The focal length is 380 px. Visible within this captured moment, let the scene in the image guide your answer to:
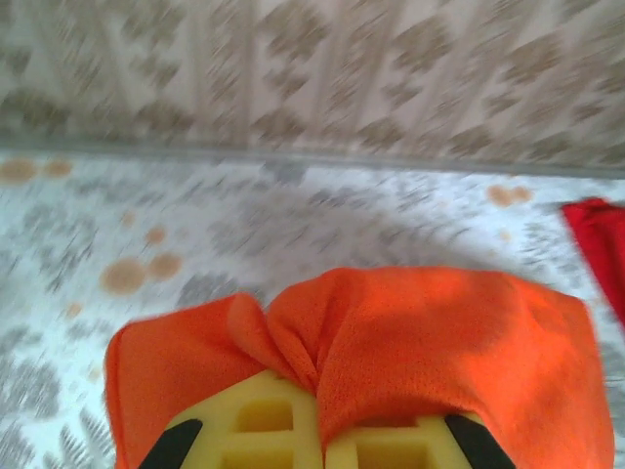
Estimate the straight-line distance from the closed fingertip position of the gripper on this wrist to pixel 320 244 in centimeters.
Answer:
35.9

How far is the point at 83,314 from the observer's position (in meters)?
0.364

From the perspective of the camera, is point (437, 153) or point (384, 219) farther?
point (437, 153)

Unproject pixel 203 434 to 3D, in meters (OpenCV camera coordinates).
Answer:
(-0.018, 0.031, 0.060)

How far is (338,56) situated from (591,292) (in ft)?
1.447

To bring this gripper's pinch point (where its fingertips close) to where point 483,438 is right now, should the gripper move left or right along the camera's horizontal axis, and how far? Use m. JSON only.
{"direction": "right", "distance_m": 0.024}

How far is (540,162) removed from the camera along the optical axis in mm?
619

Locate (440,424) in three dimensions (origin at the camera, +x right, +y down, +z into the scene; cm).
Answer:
(2.0, 3.1, 6.1)

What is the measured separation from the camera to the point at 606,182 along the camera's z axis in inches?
24.11

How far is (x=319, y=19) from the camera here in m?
0.375

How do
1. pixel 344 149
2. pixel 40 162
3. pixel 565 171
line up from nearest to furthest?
pixel 40 162
pixel 344 149
pixel 565 171

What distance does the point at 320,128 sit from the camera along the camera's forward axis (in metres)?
0.506

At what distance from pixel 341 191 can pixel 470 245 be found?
0.597 feet

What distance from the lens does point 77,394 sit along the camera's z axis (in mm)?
331

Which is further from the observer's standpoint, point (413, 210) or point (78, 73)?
point (413, 210)

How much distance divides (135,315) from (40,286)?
0.095 m

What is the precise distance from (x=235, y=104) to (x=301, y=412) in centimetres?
44.3

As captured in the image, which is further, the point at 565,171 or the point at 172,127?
the point at 565,171

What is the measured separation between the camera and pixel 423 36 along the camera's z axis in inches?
15.82

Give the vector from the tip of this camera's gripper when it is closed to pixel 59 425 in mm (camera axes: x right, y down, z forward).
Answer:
(-219, 126, 224)

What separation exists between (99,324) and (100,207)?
134mm

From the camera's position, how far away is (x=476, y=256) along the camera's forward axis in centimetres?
48.8

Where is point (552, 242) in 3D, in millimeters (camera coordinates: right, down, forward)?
(329, 11, 525)

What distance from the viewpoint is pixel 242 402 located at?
70 mm

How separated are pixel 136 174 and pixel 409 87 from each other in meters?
0.344

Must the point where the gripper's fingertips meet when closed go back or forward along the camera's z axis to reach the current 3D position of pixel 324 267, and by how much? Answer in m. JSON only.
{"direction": "forward", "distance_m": 0.344}

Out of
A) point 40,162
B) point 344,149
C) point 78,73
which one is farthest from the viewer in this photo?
point 344,149
